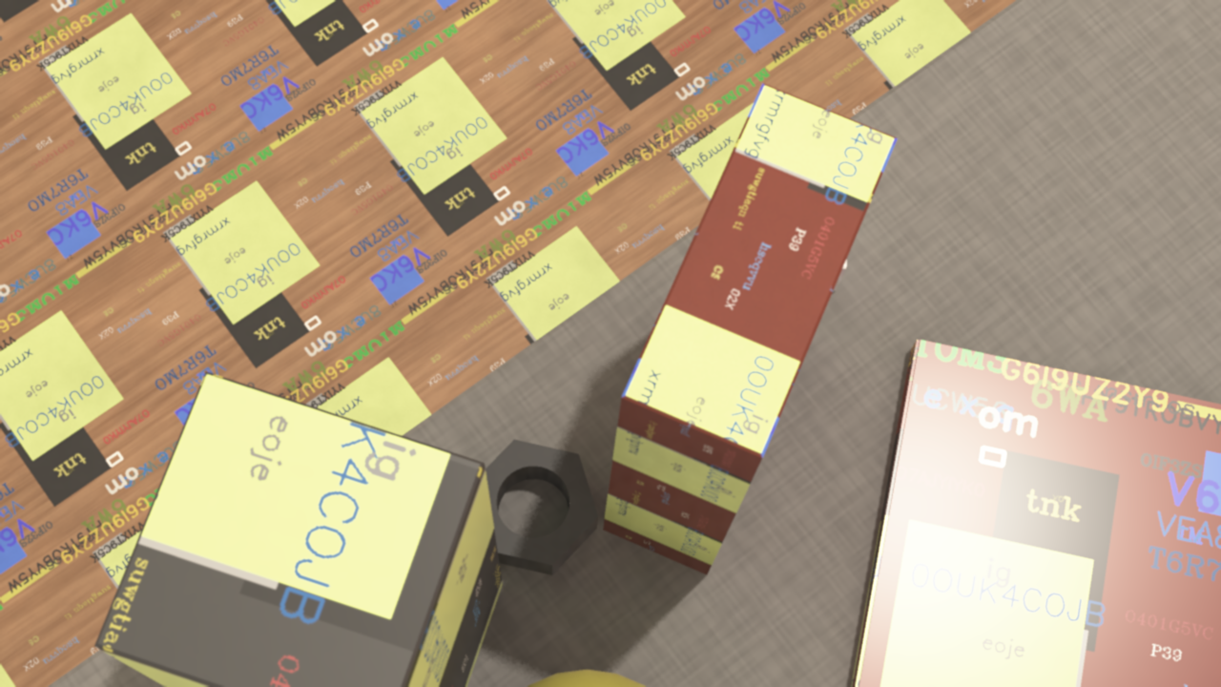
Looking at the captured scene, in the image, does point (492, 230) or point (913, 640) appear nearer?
point (913, 640)

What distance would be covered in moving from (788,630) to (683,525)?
77 mm

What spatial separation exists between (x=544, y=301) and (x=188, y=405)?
271 millimetres

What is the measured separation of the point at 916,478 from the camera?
0.641 m

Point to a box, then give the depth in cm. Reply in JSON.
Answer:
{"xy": [738, 324], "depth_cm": 48.2}

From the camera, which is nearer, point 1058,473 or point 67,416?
point 1058,473

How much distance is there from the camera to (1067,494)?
0.641 m

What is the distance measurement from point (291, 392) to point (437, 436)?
2.451 ft

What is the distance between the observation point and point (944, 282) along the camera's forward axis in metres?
0.674

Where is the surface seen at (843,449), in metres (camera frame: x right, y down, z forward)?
(0.081, 0.037, 0.656)

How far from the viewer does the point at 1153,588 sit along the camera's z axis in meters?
0.633

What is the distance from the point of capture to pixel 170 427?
4.492 feet

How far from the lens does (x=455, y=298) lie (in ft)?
4.606

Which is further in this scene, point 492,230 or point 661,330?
point 492,230

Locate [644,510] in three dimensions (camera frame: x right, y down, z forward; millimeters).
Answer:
(11, 52, 589)

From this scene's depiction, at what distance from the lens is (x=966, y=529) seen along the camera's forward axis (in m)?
0.637

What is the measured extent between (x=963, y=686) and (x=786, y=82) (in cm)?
89.8

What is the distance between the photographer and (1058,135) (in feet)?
2.270
